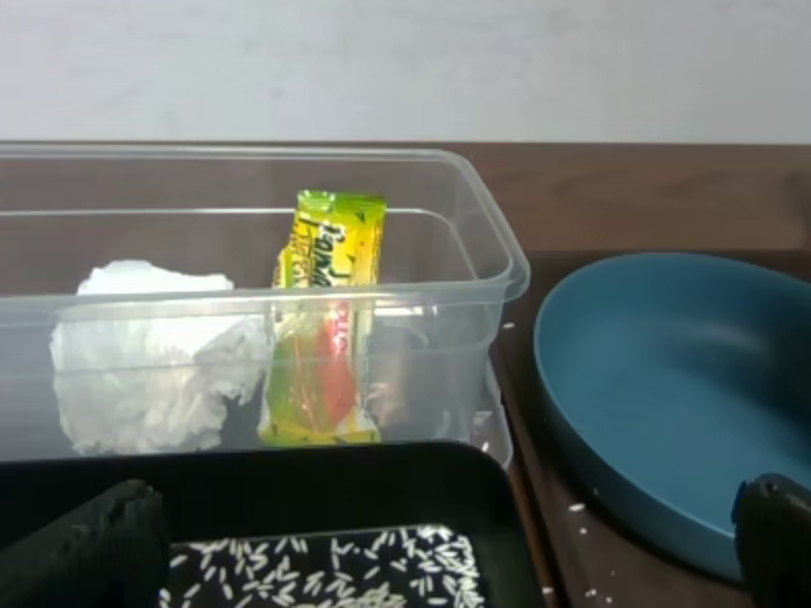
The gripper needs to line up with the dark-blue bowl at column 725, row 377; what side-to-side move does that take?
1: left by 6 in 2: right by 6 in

2

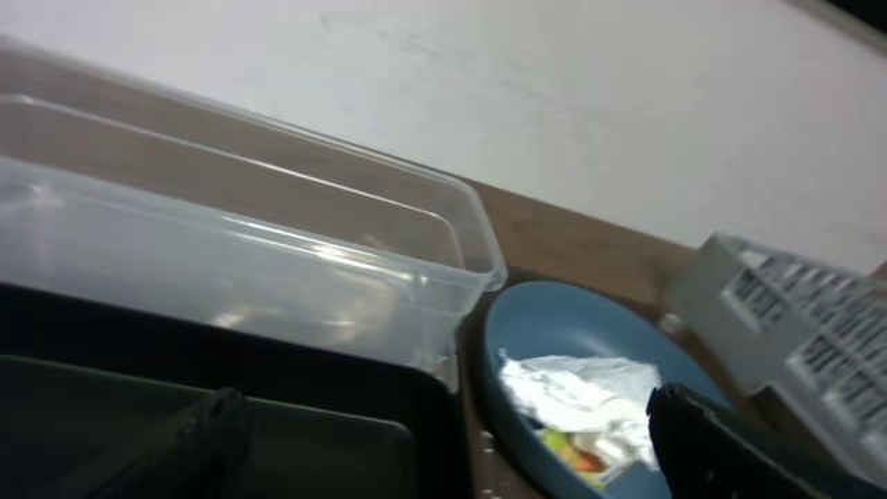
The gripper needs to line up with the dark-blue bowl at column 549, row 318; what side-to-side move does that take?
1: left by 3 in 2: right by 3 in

2

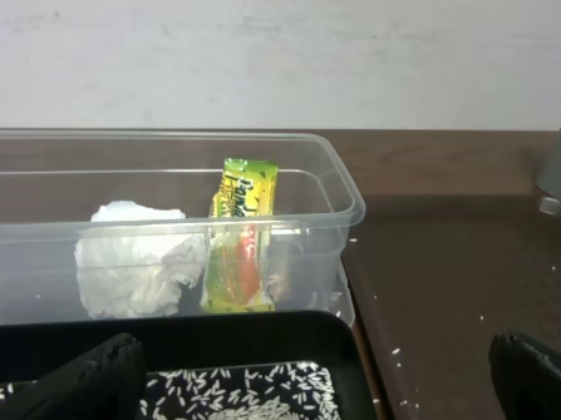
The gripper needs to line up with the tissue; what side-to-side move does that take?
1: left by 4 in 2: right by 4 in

1

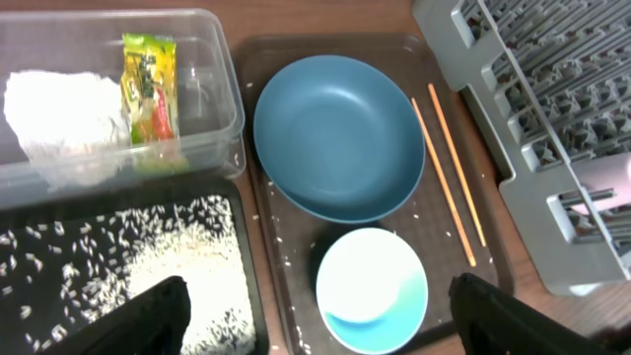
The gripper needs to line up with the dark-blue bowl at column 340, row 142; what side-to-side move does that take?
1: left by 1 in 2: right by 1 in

2

